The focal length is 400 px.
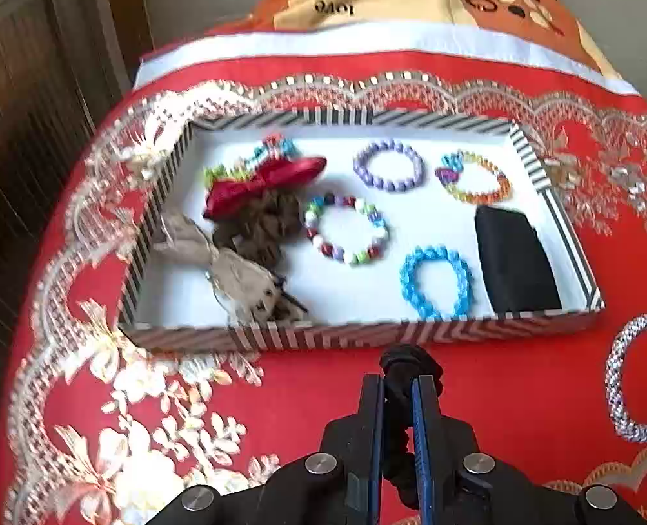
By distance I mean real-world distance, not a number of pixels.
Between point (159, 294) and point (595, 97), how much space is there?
1.841ft

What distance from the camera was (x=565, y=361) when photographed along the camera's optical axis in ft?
0.784

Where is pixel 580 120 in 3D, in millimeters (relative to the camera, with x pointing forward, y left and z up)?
(404, -313, 189)

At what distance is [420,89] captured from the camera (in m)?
0.398

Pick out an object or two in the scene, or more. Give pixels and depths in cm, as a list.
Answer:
- bench [529, 388]: 23.0 cm

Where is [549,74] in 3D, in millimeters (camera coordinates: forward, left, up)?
(416, -279, 255)

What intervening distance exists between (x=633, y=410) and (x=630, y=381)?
0.081 ft

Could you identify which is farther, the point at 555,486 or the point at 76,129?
the point at 76,129

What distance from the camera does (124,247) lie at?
319 mm

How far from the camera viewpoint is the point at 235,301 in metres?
0.242

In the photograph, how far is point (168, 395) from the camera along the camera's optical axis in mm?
240

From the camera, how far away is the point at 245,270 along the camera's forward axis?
251mm

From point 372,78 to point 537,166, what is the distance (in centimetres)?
20.1

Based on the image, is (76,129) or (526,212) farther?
(76,129)

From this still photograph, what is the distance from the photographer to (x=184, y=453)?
0.217 metres

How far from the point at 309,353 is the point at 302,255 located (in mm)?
79

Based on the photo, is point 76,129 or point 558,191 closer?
point 558,191

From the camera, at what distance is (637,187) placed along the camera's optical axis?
35.8 cm
